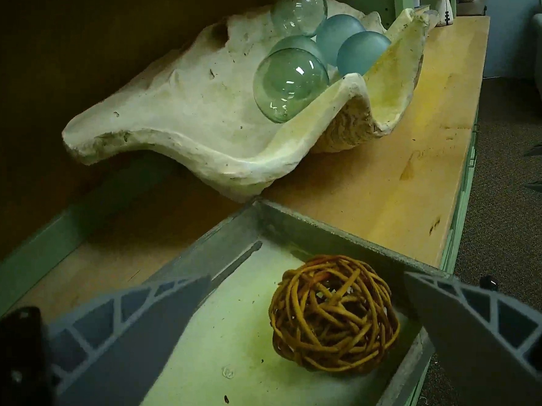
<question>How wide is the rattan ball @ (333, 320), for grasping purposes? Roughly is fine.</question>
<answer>8 cm wide.</answer>
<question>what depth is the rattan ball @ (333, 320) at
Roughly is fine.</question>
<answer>16 cm, roughly.</answer>
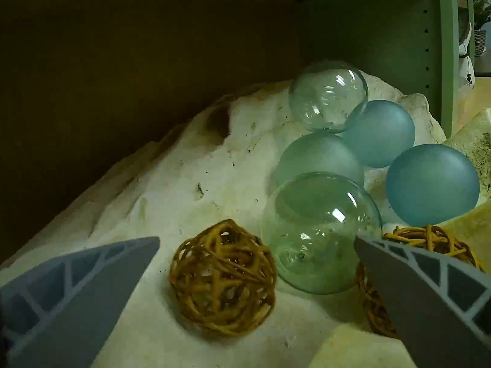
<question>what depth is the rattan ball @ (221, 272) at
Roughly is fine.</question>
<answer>19 cm, roughly.</answer>
